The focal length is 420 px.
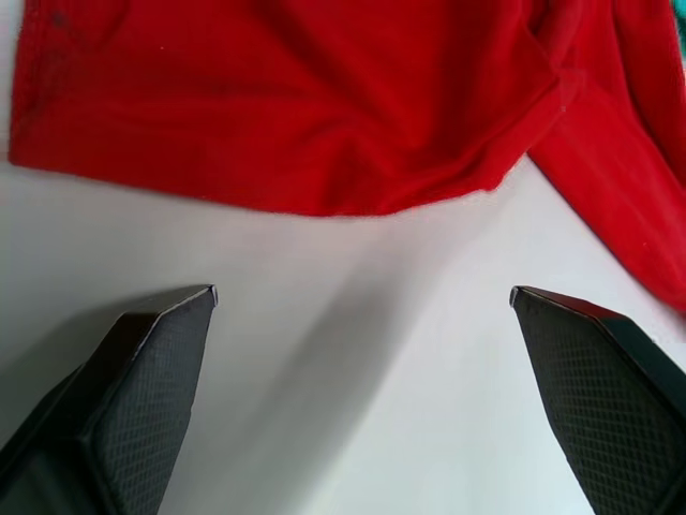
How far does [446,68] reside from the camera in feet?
0.499

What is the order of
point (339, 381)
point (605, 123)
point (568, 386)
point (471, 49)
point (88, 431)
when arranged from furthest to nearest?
point (605, 123)
point (471, 49)
point (339, 381)
point (568, 386)
point (88, 431)

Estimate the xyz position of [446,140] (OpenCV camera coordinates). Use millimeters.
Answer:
(36, -40, 147)

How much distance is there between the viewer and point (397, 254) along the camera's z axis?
0.428ft

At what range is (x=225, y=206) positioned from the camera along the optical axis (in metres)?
0.103

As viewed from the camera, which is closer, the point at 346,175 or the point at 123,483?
the point at 123,483

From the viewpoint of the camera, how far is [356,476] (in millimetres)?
108

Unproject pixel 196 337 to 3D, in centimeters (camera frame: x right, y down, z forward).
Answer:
(-2.9, 1.6, 8.3)

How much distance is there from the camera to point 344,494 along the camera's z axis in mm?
105

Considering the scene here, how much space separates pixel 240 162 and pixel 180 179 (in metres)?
0.015

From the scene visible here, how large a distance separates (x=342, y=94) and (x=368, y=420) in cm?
9.6

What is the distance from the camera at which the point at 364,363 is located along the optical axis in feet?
0.383

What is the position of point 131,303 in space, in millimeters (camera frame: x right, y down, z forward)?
(-45, 10, 89)

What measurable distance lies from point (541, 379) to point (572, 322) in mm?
19

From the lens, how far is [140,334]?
2.63 inches

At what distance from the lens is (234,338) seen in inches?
3.94

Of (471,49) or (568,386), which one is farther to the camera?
(471,49)

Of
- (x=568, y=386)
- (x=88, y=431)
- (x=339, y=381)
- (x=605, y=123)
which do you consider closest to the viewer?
(x=88, y=431)

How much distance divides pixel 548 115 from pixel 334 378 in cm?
12.9

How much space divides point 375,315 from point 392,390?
0.021 m

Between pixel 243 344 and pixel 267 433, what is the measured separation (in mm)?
22

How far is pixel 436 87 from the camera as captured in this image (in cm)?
15.0

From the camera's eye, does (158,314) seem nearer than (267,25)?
Yes
